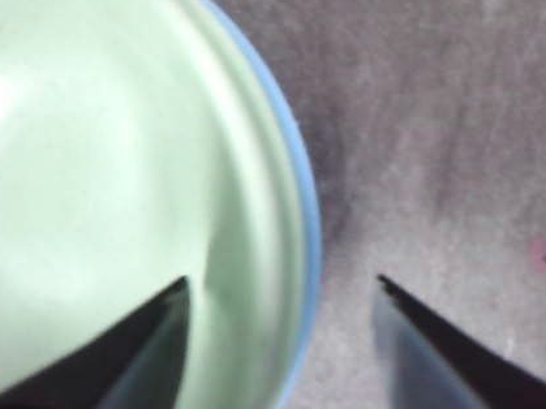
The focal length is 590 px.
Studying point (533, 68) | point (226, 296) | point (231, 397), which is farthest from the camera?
point (533, 68)

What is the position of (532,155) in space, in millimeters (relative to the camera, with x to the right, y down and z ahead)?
(69, -13, 156)

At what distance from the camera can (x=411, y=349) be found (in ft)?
0.347

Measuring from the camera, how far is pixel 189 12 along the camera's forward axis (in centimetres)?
9.7

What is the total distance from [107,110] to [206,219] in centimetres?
4.1

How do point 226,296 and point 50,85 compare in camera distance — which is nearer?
point 226,296

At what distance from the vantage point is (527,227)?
15.8 cm

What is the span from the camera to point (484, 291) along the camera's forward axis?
163 millimetres

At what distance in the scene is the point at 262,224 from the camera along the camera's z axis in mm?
96

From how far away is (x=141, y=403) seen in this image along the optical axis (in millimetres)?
98

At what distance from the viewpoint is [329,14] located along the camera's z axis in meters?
0.167

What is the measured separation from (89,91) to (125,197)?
30mm

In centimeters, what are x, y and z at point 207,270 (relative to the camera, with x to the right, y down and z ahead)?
(-1.6, 1.7, 14.9)

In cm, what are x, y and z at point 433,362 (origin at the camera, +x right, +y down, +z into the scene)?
(2.6, 2.6, 9.7)

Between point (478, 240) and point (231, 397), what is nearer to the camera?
point (231, 397)

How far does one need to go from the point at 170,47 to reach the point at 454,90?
3.07 inches

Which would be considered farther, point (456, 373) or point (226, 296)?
point (226, 296)

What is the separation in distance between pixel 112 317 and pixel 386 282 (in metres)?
0.080

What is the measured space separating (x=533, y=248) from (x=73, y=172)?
127mm

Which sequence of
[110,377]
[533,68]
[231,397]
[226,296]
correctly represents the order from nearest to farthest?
[110,377]
[231,397]
[226,296]
[533,68]

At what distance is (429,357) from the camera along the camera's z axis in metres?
0.098

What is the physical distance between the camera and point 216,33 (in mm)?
99

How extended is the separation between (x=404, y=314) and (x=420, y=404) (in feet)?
0.052
